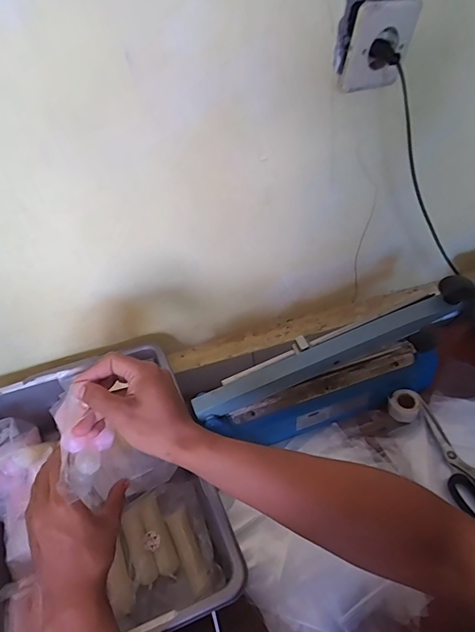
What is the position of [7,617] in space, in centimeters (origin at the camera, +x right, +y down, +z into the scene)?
(-27.4, 35.9, 43.2)

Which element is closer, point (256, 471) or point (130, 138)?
point (256, 471)

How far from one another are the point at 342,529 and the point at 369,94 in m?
0.497

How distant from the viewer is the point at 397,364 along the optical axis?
2.084 feet

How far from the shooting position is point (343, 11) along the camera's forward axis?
1.534 feet

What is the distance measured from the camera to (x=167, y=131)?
0.478 m

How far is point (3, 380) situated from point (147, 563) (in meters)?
0.356

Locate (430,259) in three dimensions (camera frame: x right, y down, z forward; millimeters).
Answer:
(370, -103, 814)

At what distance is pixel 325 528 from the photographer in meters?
0.361

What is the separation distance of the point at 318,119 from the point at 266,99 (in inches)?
2.93

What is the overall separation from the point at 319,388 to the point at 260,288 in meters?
0.194

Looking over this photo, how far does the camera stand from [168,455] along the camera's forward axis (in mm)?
371

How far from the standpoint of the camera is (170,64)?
1.455 ft

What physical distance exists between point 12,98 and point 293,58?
30.0cm

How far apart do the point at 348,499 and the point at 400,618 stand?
237 mm

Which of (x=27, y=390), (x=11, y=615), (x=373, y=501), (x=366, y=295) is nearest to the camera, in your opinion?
(x=373, y=501)

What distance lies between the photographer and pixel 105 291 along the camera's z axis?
1.925ft

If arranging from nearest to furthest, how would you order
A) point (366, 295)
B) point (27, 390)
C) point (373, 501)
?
1. point (373, 501)
2. point (27, 390)
3. point (366, 295)

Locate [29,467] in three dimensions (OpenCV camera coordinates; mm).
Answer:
(-283, 207, 519)

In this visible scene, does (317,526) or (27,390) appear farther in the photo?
(27,390)

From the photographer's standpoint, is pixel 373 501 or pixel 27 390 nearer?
pixel 373 501

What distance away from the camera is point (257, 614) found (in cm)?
44.7

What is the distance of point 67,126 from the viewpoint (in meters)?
0.443
